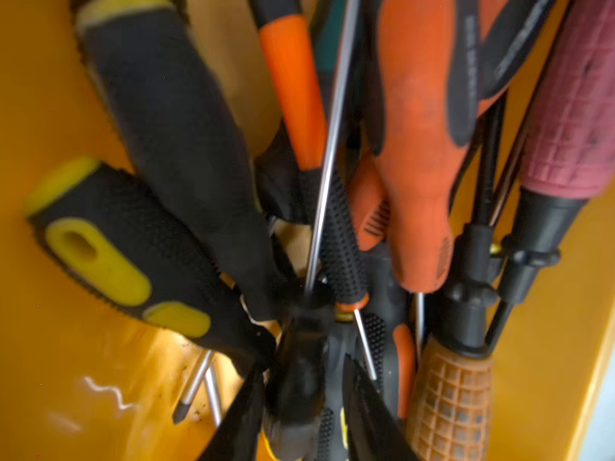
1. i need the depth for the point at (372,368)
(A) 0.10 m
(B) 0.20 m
A
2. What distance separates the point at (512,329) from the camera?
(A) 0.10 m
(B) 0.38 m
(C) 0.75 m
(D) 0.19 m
A
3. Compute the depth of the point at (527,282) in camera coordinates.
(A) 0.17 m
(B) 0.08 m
B
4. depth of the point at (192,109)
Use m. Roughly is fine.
0.05 m
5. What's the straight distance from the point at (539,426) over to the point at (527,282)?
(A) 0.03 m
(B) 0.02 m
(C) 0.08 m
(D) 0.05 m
D
